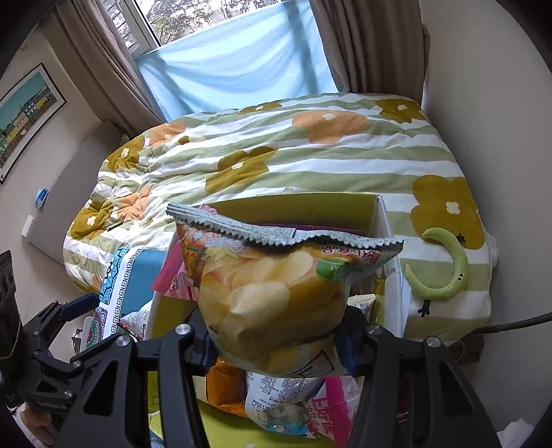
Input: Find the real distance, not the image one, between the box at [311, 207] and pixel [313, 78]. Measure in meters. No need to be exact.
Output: 1.27
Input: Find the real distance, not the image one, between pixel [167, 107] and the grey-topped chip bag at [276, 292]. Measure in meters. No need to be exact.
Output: 1.74
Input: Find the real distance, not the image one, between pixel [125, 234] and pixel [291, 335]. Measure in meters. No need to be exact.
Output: 1.03
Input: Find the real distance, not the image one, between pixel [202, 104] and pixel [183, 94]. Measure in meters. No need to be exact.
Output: 0.18
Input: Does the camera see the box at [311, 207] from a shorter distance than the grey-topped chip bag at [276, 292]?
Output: Nope.
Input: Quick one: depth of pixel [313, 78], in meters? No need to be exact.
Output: 1.05
